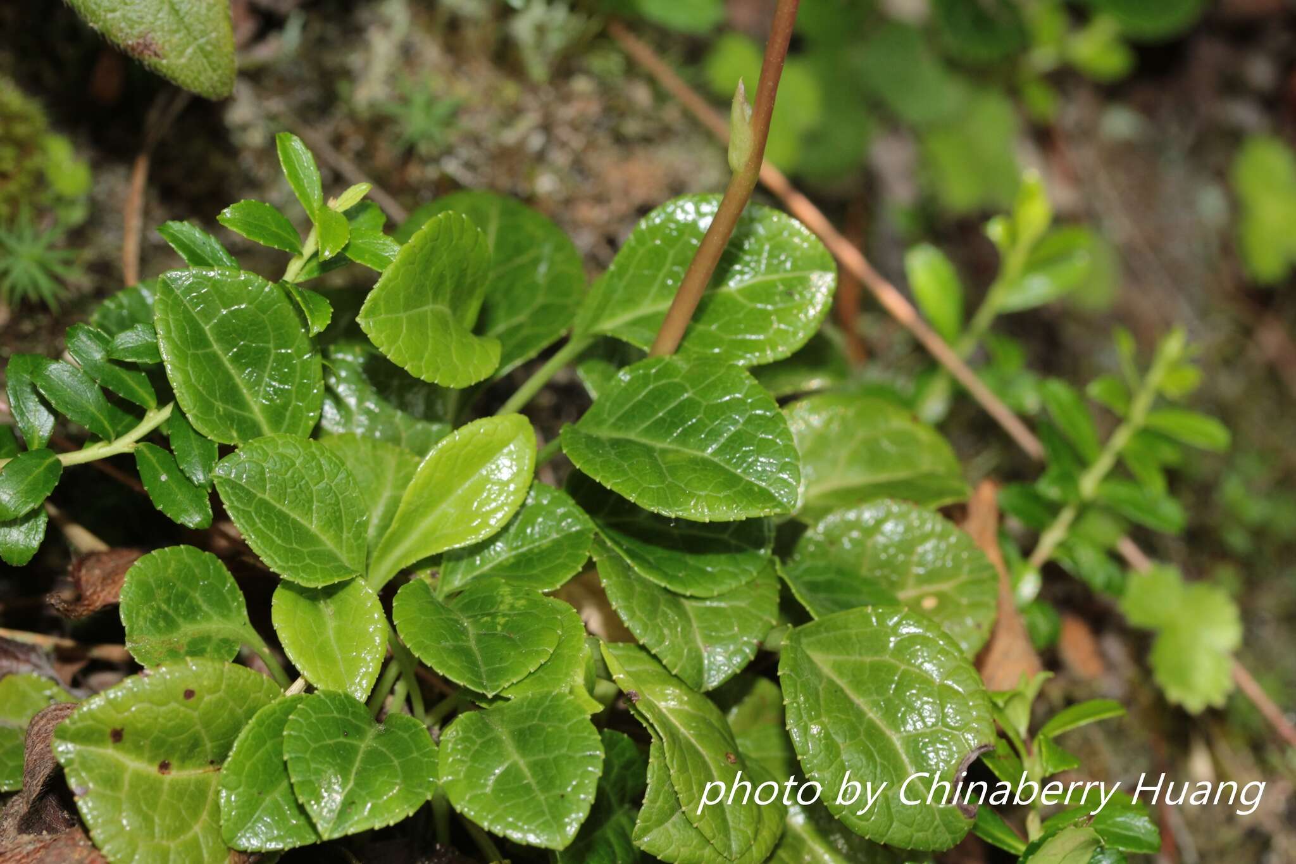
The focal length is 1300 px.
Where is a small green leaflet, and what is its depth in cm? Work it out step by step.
Position in the image: (738, 294)
Edge pixels: (595, 284), (836, 281)
Size in the image = √((836 - 595)² + (284 - 281)²) = 241 px
True size ≈ 2.9 cm
Depth = focal length × true size / size in the image = 1300 × 2.9 / 241 = 15.6 cm
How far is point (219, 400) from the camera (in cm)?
13.8
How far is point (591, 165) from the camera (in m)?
0.209
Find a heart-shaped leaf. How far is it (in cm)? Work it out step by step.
Position in the image: (885, 718)
Edge pixels: (841, 611), (940, 847)
Size in the image = √((940 - 841)² + (847 - 611)²) = 256 px
True size ≈ 2.8 cm
Depth = focal length × true size / size in the image = 1300 × 2.8 / 256 = 14.2 cm
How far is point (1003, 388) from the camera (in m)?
0.211
